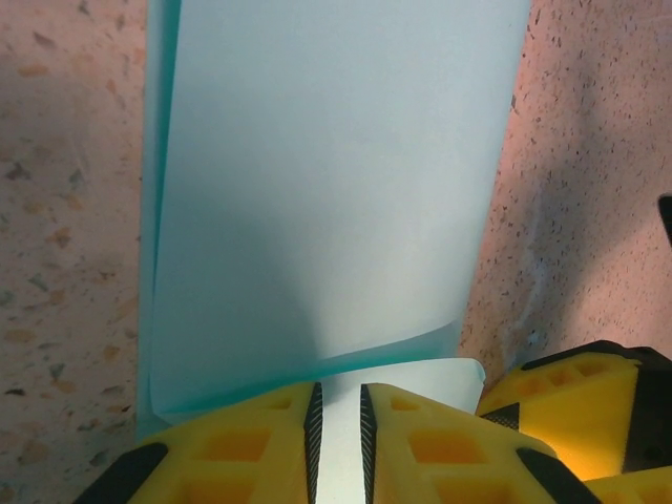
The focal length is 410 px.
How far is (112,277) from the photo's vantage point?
0.217ft

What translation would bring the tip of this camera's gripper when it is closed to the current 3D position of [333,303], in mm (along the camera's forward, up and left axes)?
(3, 22, 2)

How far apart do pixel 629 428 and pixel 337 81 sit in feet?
0.504

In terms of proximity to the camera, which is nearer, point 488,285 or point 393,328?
point 393,328

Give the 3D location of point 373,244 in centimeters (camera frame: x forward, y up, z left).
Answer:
(10.0, 0.2, -0.9)

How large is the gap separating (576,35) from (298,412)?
0.164 meters

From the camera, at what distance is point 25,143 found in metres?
0.056

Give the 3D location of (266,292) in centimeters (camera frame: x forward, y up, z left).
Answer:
(8.4, -0.8, 1.4)

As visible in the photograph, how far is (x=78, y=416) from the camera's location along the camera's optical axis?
0.067 m

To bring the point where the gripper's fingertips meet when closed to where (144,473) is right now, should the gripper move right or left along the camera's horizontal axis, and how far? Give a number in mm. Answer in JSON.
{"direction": "left", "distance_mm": 28}

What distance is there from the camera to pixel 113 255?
66 millimetres

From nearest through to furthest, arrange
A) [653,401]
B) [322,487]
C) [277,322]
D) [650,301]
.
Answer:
[277,322], [322,487], [653,401], [650,301]

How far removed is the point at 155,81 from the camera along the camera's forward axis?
6.4 centimetres

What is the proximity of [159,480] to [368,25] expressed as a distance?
91 millimetres

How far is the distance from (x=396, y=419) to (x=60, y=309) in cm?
5.7

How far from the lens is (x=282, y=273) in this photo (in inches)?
3.36

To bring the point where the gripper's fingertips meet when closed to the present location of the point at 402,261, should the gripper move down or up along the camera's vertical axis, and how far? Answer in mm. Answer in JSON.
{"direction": "up", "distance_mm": 31}

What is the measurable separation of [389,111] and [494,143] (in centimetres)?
4.8

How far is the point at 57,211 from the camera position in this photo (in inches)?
2.34

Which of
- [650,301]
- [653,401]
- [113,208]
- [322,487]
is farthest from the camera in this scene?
[650,301]

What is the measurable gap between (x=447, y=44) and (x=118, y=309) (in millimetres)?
96

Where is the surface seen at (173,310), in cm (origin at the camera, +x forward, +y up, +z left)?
(7.3, -1.1, 2.9)

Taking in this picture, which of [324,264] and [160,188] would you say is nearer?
[160,188]

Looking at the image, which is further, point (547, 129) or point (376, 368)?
point (547, 129)

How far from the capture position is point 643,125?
216mm

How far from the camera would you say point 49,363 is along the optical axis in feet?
0.206

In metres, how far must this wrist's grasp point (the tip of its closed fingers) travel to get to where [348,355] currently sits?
0.013
